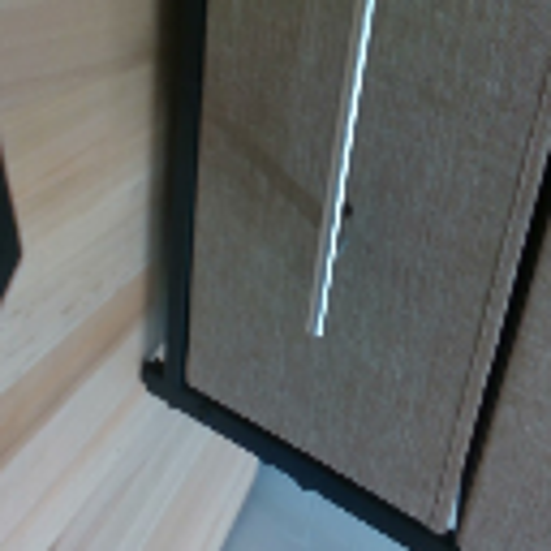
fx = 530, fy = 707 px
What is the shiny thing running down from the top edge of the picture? It is a thin, straight silver strip that looks like a handle bar.
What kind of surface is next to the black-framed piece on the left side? It is a pale surface with a wood-grain look.
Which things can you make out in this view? I can see brownish-grey panels with a fabric-like look, a black frame, a shiny silver strip, a pale wood-grain surface and part of a dark object at the left edge.
Give me the range from the camera to the point at (x=432, y=281). Round it. 31 centimeters
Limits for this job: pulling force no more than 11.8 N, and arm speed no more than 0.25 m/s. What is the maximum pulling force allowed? 11.8 N
